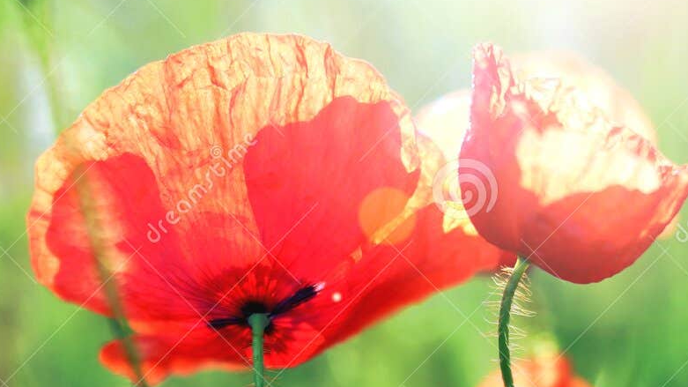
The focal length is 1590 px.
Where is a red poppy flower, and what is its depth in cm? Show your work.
Position in the image: (246, 203)
Opposite edges: (30, 216), (469, 228)
Apparent span = √((469 - 30)² + (228 - 216)²) = 439 px
True span ≈ 7.0 cm
Depth = focal length × true span / apparent span = 1590 × 7.0 / 439 = 25.4 cm
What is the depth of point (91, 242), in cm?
25.5
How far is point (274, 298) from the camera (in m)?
0.272
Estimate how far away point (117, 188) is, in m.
0.255
